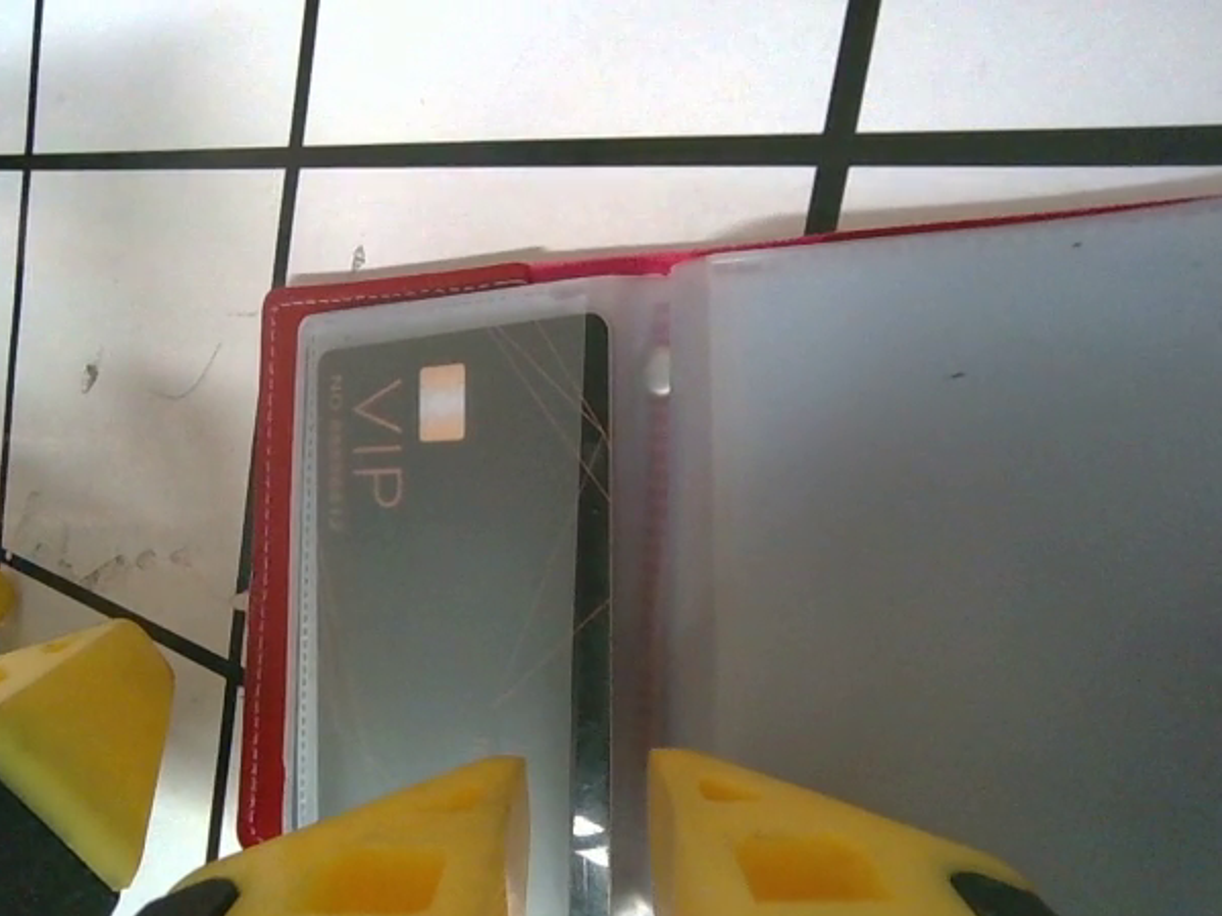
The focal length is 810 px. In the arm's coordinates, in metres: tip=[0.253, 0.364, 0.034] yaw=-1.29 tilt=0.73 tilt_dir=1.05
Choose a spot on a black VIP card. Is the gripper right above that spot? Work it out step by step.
Black VIP card: pixel (462, 458)
Where the gripper would land: (650, 760)
Offset right in the image ≈ -0.027 m
Offset up in the image ≈ 0.042 m
Image right, in the arm's axes = (cos(yaw), sin(yaw)) = (cos(-1.29), sin(-1.29)) = (0.277, -0.961)
Image up, in the arm's axes = (-sin(yaw), cos(yaw)) = (0.961, 0.277)
Move = offset right × image right + offset up × image up = -0.027 × (0.277, -0.961) + 0.042 × (0.961, 0.277) = (0.033, 0.038) m
Target = tip + move = (0.253, 0.364) + (0.033, 0.038) = (0.286, 0.402) m
Distance to move = √(0.033² + 0.038²) = 0.050 m
Lined up (within 0.02 m)? 0.050 ≥ 0.02, so no
